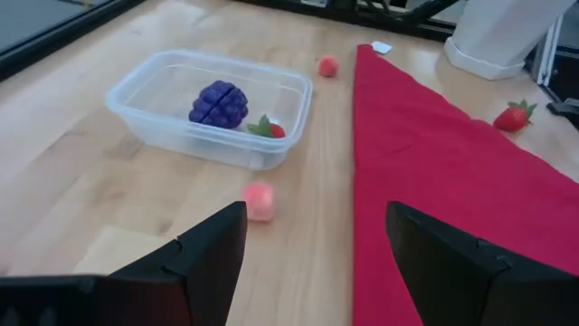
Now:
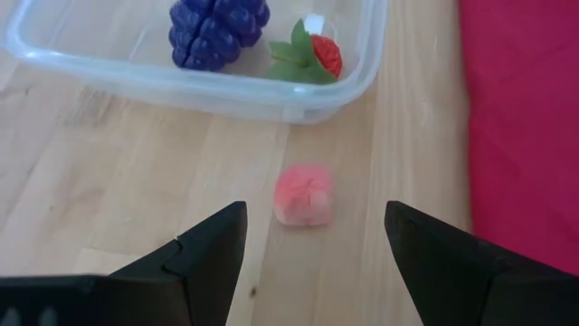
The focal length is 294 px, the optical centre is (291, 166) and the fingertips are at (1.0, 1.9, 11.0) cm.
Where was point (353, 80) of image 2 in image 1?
[289, 137]
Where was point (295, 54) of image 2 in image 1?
[260, 129]
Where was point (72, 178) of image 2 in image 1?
[106, 185]
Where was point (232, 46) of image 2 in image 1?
[224, 125]
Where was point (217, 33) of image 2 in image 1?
[218, 116]
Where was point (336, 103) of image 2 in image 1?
[281, 148]
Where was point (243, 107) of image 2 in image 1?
[226, 156]
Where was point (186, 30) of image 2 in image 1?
[201, 111]
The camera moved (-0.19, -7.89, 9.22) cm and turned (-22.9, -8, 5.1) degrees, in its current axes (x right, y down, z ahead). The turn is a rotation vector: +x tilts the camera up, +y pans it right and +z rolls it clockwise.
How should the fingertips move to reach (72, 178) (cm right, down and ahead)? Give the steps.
In image 1: (106, 185)
Lens distortion: small
Corrected for the turn = (106, 185) rotated by (22.9, 8, -5.1) degrees = (150, 81)
Shift in y = 81 - 178 = -97 px
Pixels from centre = 81 - 166 = -85 px
Depth = (focal length × move down - pixels from centre × move ahead) / shift = (294 × (-7.89) - (-85) × 9.22) / (-97) = (-2319.66 - (-783.7)) / (-97) = -1535.96 / (-97) = 15.8 cm
Right of the camera ≈ -11.9 cm
Down from the camera ≈ 0.7 cm
From the fingertips = (right, down, depth) - fingertips = (-11.9, 0.7, 15.8) - (1.0, 1.9, 11.0) = (-12.9, -1.2, 4.8) cm
Would the fingertips close on that exact spot? no
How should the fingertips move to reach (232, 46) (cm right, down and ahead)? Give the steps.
In image 1: (224, 125)
Lens distortion: small
Corrected for the turn = (224, 125) rotated by (22.9, 8, -5.1) degrees = (251, -1)
Shift in y = -1 - 46 = -47 px
Pixels from centre = -1 - 166 = -167 px
Depth = (focal length × move down - pixels from centre × move ahead) / shift = (294 × (-7.89) - (-167) × 9.22) / (-47) = (-2319.66 - (-1539.74)) / (-47) = -779.92 / (-47) = 16.6 cm
Right of the camera = (x - centre x) × depth / focal length = (232 - 291) × 16.6 / 294 = -3.3 cm
Down from the camera = (y - centre y) × depth / focal length = (46 - 166) × 16.6 / 294 = -6.8 cm
From the fingertips = (right, down, depth) - fingertips = (-3.3, -6.8, 16.6) - (1.0, 1.9, 11.0) = (-4.3, -8.7, 5.6) cm
Would the fingertips close on that exact spot? no
